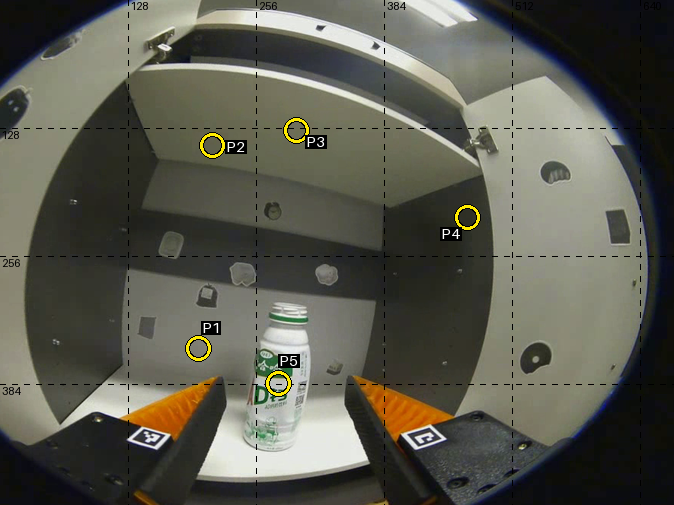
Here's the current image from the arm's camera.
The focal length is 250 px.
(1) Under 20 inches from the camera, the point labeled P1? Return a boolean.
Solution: True
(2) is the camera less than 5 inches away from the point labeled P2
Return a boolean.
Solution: False
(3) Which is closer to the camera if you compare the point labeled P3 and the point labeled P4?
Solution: The point labeled P3.
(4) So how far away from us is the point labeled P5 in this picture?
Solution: About 7.2 inches.
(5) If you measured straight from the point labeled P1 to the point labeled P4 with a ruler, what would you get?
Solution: About 19.9 inches.
